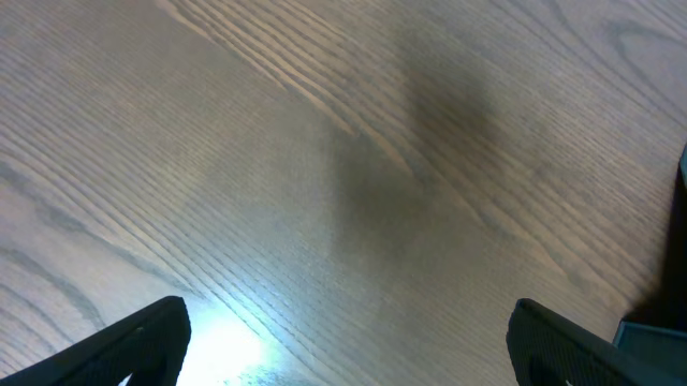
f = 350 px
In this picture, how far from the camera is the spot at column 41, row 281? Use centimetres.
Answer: about 27.0 centimetres
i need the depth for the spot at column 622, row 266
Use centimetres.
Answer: about 30.7 centimetres
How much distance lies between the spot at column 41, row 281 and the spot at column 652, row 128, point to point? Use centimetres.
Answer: about 55.6 centimetres
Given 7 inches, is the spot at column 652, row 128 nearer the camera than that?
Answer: nope
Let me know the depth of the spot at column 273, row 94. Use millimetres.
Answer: about 311 millimetres
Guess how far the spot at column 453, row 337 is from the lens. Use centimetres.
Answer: about 28.5 centimetres
